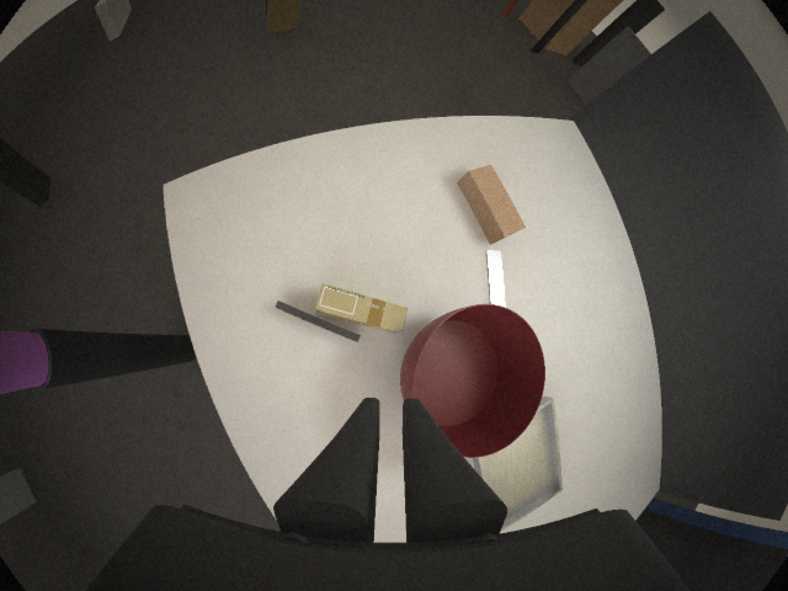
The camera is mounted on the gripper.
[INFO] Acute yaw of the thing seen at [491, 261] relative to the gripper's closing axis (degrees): 88
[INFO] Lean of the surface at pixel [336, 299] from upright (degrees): 90
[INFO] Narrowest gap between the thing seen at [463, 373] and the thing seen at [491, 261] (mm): 32
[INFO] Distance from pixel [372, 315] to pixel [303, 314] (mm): 76
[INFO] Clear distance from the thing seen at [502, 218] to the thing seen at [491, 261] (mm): 8
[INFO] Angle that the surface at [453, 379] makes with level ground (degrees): 0
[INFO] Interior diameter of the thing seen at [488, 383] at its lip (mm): 161
